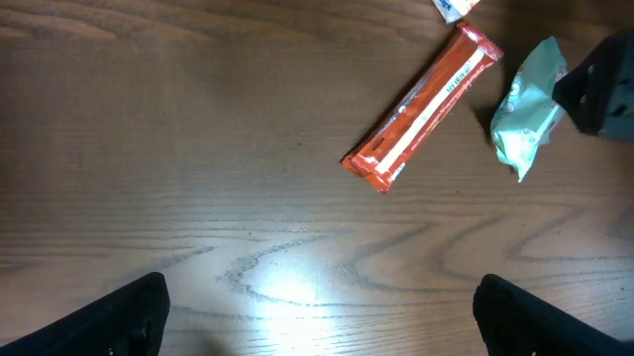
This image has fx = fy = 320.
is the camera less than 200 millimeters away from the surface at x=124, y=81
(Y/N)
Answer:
N
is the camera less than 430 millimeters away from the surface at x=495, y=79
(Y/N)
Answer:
Y
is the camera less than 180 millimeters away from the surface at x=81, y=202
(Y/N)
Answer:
N
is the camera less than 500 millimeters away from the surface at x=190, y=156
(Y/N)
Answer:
Y
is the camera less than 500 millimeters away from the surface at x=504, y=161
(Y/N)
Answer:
Y
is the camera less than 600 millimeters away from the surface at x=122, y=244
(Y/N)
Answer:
Y
